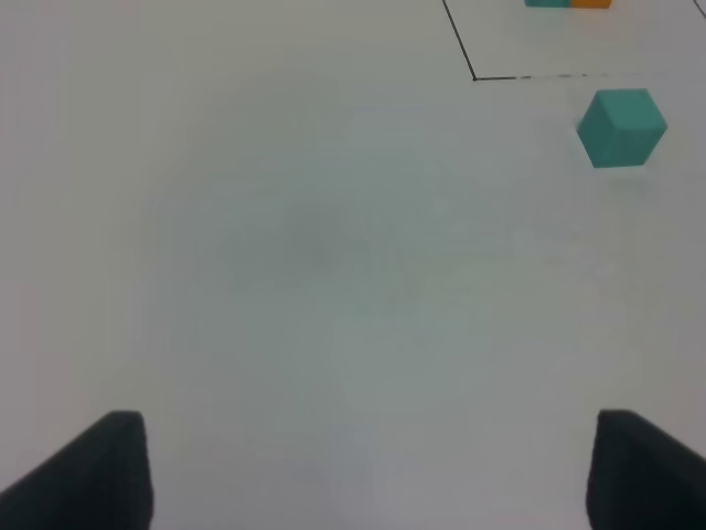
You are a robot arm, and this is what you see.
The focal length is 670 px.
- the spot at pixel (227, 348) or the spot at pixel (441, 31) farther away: spot at pixel (441, 31)
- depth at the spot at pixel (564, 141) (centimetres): 50.9
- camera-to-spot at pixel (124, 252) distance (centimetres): 40.7
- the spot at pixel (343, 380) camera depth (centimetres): 37.4
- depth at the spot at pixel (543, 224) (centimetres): 45.9
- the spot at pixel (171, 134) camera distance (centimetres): 46.8
